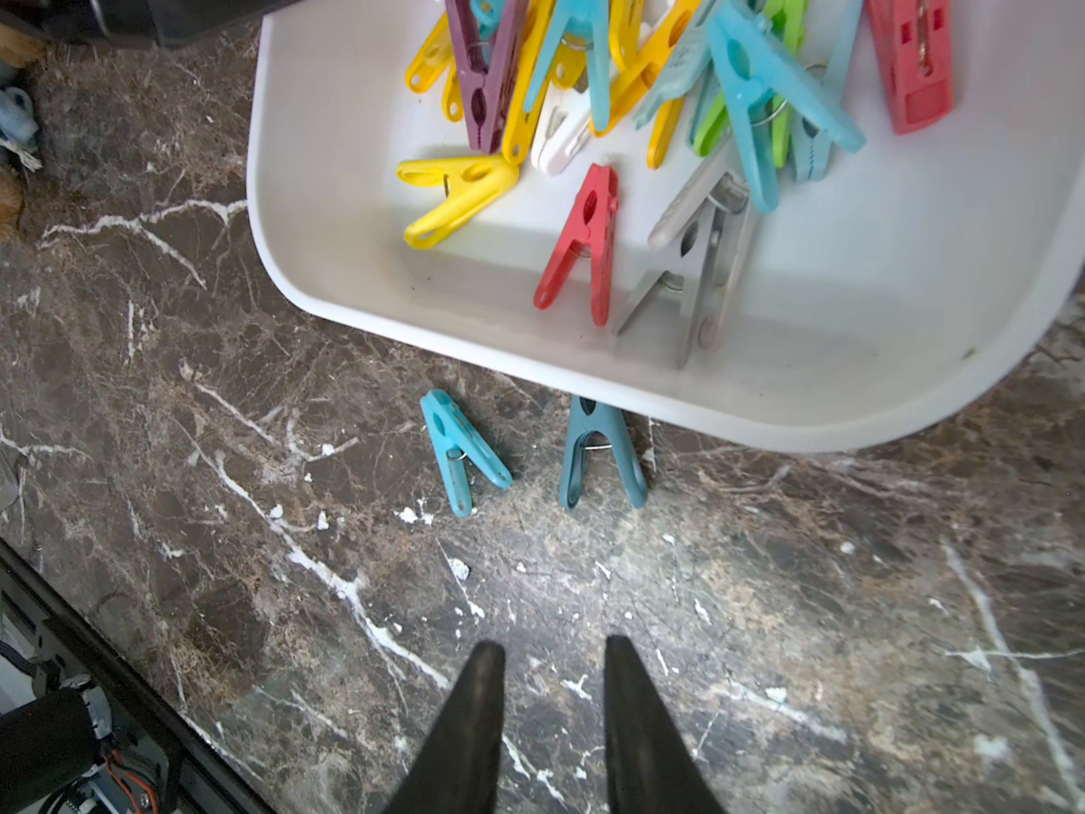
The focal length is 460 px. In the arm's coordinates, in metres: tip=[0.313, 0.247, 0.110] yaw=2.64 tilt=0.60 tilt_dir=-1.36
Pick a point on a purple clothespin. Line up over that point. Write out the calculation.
Purple clothespin: pixel (482, 77)
Spot straight below the gripper: (652, 534)
Gap right in the image ≈ -0.060 m
Gap up in the image ≈ 0.166 m
Image right, in the arm's axes = (cos(yaw), sin(yaw)) = (cos(2.64), sin(2.64)) = (-0.877, 0.481)
Image up, in the arm's axes = (-sin(yaw), cos(yaw)) = (-0.481, -0.877)
Move = gap right × image right + gap up × image up = -0.060 × (-0.877, 0.481) + 0.166 × (-0.481, -0.877) = (-0.027, -0.174) m
New position = tip + move = (0.313, 0.247) + (-0.027, -0.174) = (0.286, 0.073) m
Length of the move = √((-0.027)² + (-0.174)²) = 0.176 m
Already lined up (within 0.02 m)? 0.176 ≥ 0.02, so no
